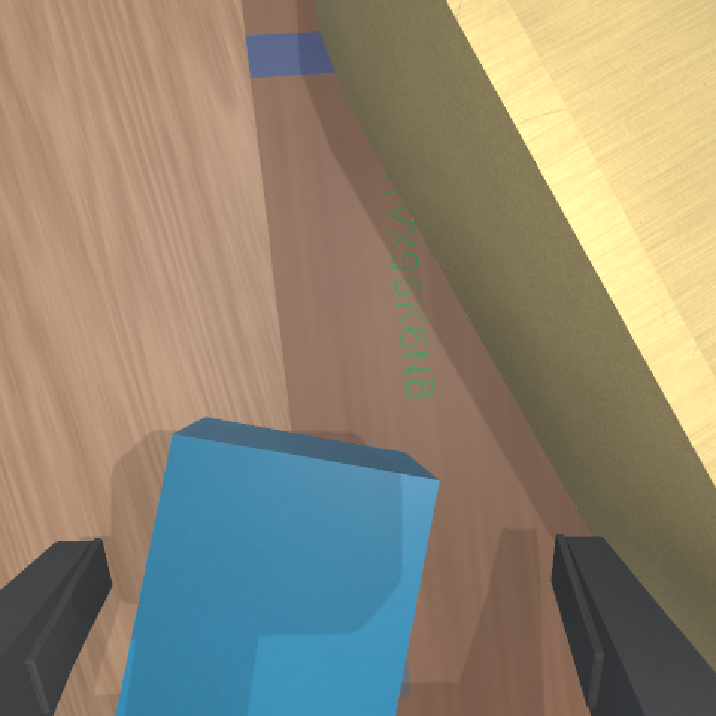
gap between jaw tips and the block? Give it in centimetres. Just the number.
1.5
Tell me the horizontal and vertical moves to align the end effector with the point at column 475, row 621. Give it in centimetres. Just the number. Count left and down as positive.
-2.4, 2.5
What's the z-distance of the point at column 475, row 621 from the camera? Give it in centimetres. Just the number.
12.7
